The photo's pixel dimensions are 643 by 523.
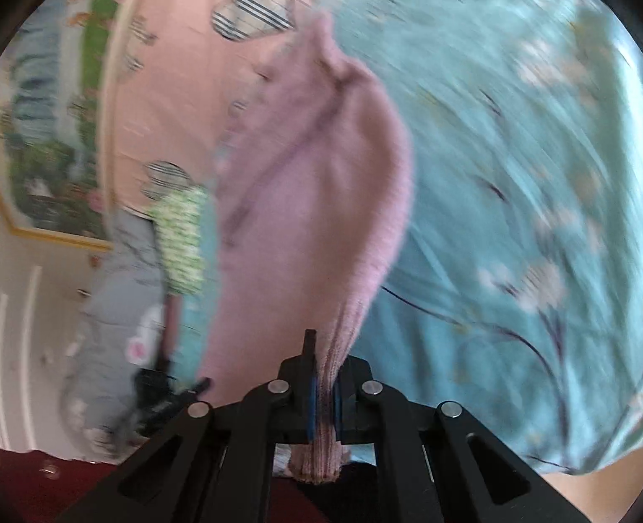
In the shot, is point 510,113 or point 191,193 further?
point 191,193

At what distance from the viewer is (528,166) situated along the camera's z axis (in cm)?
10.8

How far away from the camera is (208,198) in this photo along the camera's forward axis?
0.728m

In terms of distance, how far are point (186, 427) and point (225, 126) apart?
70.9cm

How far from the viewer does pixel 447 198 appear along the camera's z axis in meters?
0.154

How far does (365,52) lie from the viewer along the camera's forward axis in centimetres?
24.6

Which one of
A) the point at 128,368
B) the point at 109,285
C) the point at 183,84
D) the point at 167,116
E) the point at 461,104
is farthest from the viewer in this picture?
the point at 109,285

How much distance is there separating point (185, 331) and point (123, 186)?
55.1 cm

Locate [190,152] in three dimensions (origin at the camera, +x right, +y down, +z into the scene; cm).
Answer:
(-37.9, -31.7, 63.4)

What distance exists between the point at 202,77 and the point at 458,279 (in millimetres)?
645

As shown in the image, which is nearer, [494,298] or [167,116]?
[494,298]

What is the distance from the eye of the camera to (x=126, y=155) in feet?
1.837

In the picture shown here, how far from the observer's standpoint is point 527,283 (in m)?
0.109

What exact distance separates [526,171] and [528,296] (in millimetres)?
73

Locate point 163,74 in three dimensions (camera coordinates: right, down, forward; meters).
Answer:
(-0.367, -0.440, 0.394)

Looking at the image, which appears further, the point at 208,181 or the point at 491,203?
the point at 208,181

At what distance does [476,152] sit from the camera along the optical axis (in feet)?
0.450

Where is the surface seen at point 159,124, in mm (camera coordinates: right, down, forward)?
(-426, -364, 510)

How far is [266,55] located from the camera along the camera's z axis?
436 millimetres

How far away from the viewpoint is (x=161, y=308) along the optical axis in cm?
71.3

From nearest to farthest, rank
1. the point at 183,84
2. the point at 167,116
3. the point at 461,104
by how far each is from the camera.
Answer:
the point at 461,104, the point at 183,84, the point at 167,116

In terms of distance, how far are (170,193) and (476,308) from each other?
0.915 meters

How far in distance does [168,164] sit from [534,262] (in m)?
0.843
